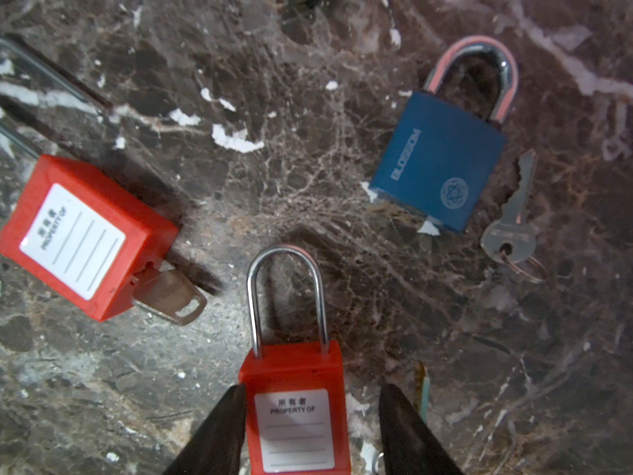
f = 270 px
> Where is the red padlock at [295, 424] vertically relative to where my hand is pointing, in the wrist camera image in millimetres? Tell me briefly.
Should be 13 mm down.
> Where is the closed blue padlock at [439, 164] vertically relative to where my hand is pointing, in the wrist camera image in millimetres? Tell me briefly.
Should be 69 mm up.
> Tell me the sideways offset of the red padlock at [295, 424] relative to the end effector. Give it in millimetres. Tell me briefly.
Roughly 5 mm to the left.
